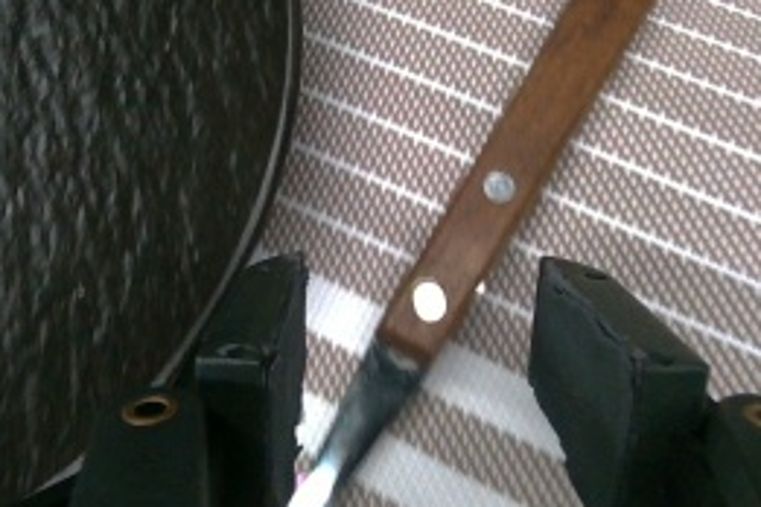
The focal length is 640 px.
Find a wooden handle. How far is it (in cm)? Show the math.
Location: (605, 13)
Endpoints: (487, 137), (547, 173)
Span in the image = √((547 − 487)² + (173 − 137)²) = 70 px
Physical span ≈ 1.4 cm
Depth = focal length × physical span ÷ span in the image = 640 × 1.4 ÷ 70 = 12.8 cm
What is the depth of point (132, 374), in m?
0.117
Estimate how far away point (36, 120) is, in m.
0.144
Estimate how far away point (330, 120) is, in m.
0.147
